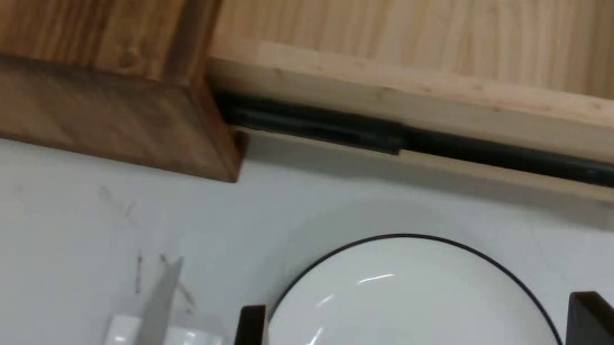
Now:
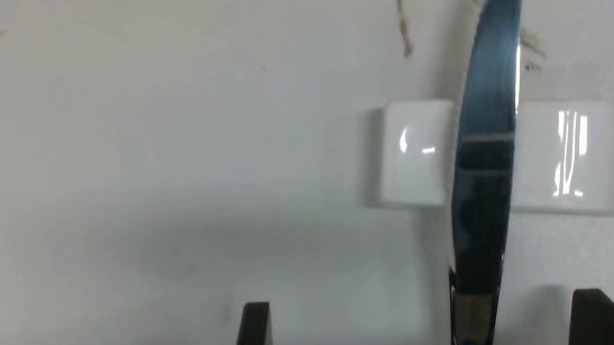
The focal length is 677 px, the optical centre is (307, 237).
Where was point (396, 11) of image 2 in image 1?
[136, 272]
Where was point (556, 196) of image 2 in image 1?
out of view
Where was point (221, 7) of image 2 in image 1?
[55, 251]
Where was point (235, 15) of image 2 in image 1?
[61, 256]
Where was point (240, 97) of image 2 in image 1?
[51, 295]
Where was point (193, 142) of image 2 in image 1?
[21, 312]
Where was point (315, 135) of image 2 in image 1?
[83, 322]
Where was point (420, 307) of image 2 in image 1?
out of view
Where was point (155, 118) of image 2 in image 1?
[5, 297]
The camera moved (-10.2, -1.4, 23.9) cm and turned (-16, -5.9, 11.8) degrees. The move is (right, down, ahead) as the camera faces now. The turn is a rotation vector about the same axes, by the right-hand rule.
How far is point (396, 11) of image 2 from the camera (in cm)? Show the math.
Same point in image 1: (136, 272)
Lens distortion: small
Without the rotation = (136, 272) rotated by (16, 5.9, -11.8) degrees = (197, 110)
Disparity in x = 197 - 396 = -199 px
Pixels from centre = 197 - 307 = -110 px
Depth = (focal length · move right - pixels from centre · move ahead) / disparity = (677 · (-10.2) - (-110) · 23.9) / (-199) = (-6905.4 - (-2629)) / (-199) = -4276.4 / (-199) = 21.5 cm
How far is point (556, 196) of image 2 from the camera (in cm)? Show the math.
Same point in image 1: out of view, so can't triangulate
Estimated depth ≈ 19.5 cm
